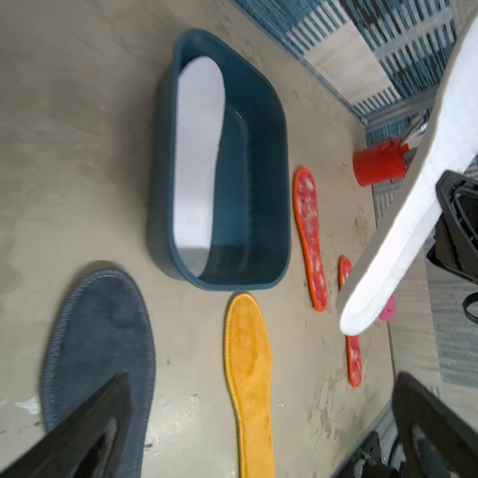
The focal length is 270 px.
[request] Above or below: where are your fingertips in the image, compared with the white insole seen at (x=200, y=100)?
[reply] below
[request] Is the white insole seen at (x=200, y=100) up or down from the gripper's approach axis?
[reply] up
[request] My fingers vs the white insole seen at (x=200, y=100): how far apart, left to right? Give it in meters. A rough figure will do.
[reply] left 0.07
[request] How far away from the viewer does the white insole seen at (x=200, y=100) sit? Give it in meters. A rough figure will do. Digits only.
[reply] 0.29
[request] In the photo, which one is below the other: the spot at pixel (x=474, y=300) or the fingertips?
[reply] the fingertips
